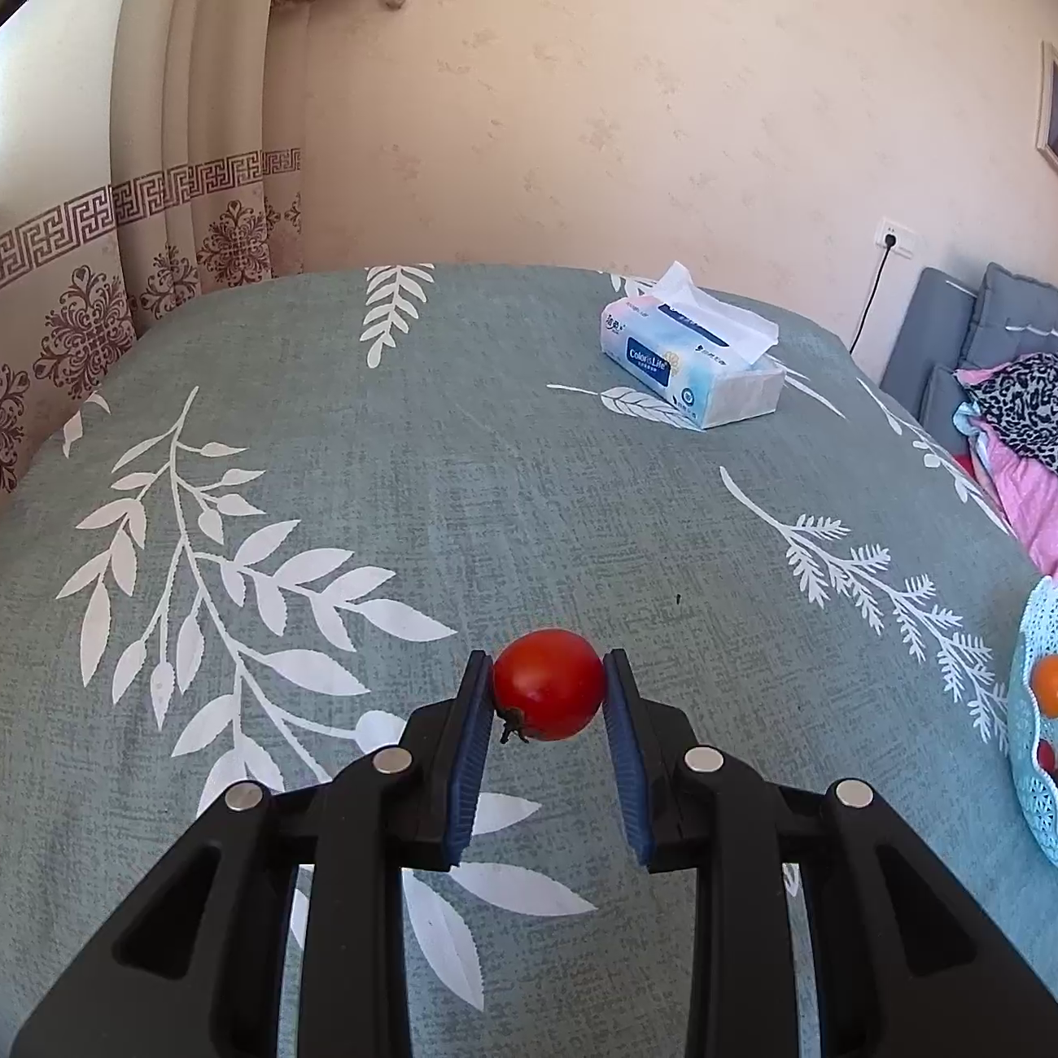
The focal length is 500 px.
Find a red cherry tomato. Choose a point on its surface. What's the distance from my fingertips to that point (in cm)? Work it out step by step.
Where the fingertips would meet: at (546, 668), depth: about 13.1 cm
Red cherry tomato: at (550, 684), depth: about 10.9 cm
Forward = object depth - fingertip depth = 10.9 - 13.1 = -2.2 cm
Right of the fingertips: about 0.1 cm
Down from the fingertips: about -0.2 cm
Straight-line distance = sqrt(forward^2 + right^2 + down^2) = sqrt((-2.2)^2 + 0.1^2 + (-0.2)^2) = 2.2 cm
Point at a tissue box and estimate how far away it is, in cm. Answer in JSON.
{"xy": [676, 354], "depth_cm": 32.0}
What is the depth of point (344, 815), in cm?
6.2
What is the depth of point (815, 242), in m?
1.006
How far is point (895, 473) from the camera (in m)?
0.339
